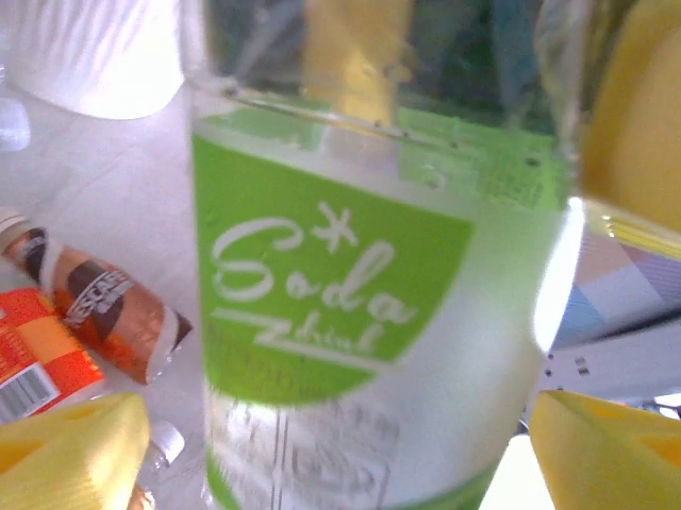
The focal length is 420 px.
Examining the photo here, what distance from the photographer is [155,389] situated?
33.7 centimetres

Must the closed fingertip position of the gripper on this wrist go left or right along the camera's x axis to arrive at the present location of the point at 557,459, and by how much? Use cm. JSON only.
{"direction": "right", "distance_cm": 4.4}

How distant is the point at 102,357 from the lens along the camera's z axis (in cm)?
29.7

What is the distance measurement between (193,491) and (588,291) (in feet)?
2.054

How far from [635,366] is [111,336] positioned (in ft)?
1.409

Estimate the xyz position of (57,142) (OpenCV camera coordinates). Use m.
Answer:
(-0.255, -0.105, 0.381)

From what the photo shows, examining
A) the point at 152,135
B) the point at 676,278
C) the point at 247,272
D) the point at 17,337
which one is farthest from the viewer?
the point at 676,278

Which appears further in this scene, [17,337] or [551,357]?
[551,357]

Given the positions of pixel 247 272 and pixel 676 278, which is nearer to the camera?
pixel 247 272

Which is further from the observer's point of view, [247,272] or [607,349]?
[607,349]

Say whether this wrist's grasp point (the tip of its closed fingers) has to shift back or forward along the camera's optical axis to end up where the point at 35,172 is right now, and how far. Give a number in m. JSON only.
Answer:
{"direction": "forward", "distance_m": 0.262}

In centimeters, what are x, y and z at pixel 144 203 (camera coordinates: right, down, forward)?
(-18.8, -5.2, 41.2)

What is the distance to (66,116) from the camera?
40.1 cm

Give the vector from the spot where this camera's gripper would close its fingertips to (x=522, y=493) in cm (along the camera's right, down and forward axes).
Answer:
(24.3, 27.2, 44.2)

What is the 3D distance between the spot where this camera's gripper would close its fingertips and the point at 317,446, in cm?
3.7

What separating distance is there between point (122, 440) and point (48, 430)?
0.62 inches

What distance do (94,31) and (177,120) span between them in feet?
0.524

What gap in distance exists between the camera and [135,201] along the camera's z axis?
40.7cm

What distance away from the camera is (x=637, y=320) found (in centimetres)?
63.5

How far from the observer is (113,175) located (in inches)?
15.88

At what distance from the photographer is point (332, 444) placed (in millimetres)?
56

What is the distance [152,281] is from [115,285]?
85 millimetres

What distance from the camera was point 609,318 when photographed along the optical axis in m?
0.656

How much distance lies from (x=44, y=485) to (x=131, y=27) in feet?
1.234

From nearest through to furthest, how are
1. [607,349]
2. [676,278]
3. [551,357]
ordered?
[607,349], [551,357], [676,278]

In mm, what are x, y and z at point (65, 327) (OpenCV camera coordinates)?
(-176, 47, 270)

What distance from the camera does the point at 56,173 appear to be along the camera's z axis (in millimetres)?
367
